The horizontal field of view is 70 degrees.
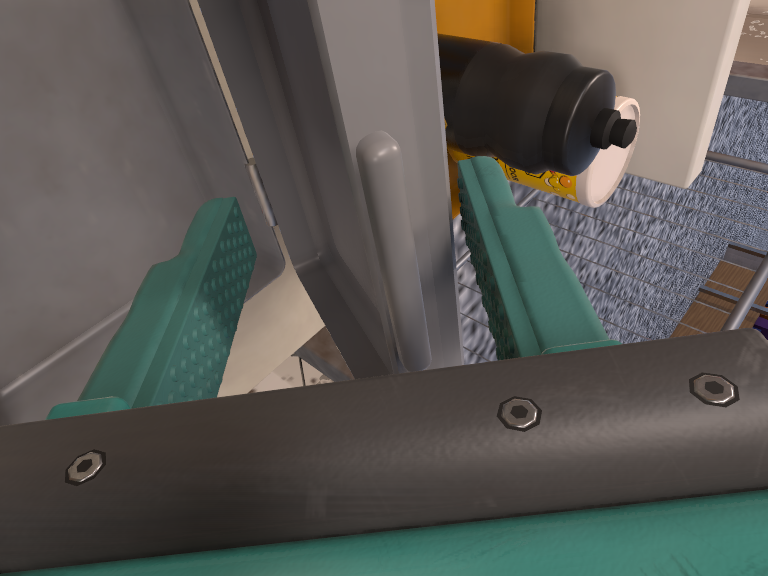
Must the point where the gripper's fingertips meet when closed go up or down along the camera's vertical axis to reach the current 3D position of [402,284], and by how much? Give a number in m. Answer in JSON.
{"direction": "down", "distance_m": 0.021}

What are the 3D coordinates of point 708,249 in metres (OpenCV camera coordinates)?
(4.806, -0.570, 8.064)

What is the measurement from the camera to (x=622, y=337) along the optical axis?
19.552ft

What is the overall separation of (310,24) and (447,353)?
0.389 ft

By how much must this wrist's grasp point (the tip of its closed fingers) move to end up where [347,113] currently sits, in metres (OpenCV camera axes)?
(0.002, -0.011, -0.050)

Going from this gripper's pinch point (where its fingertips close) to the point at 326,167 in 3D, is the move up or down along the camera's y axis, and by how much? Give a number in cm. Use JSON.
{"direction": "up", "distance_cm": 3.4}

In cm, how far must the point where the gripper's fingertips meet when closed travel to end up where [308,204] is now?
15.8

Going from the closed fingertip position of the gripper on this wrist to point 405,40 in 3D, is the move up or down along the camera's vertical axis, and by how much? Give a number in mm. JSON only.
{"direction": "up", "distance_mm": 23}

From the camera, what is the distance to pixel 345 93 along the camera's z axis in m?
0.098

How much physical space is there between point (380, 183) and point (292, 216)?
0.207m

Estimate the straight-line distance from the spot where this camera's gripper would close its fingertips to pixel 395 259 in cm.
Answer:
3.7

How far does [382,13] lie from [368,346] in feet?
0.647

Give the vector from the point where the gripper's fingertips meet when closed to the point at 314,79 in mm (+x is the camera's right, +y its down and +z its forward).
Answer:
(-18, -58, 57)

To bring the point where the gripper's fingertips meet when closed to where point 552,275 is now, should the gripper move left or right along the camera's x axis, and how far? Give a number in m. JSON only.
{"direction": "right", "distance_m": 0.039}

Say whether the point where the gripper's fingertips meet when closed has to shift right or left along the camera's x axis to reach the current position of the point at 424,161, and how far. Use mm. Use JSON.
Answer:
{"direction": "right", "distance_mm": 18}

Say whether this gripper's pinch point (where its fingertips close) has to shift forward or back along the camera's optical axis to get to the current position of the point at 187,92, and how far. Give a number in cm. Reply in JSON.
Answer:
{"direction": "forward", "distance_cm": 11.8}

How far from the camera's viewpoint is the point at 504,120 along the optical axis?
0.310 metres

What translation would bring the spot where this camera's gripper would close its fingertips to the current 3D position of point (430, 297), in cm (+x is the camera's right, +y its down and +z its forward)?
(2.1, 2.4, -0.8)

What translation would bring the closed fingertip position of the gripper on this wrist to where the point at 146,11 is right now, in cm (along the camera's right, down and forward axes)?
(-9.9, -10.4, 9.6)

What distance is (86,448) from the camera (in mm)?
66
